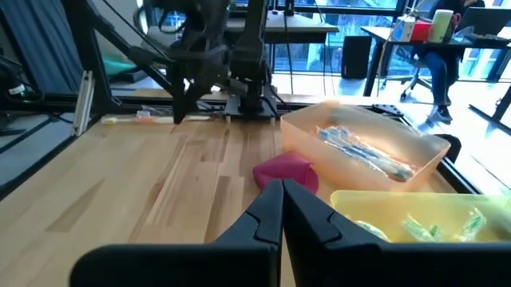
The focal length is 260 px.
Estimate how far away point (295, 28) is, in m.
1.090
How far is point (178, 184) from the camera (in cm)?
42.5
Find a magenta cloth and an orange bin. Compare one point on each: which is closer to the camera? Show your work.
Magenta cloth: pixel (284, 171), depth ≈ 43.5 cm
Orange bin: pixel (363, 147), depth ≈ 50.9 cm
Comparison: 43.5 < 50.9
Closer: magenta cloth
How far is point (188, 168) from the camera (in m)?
0.464
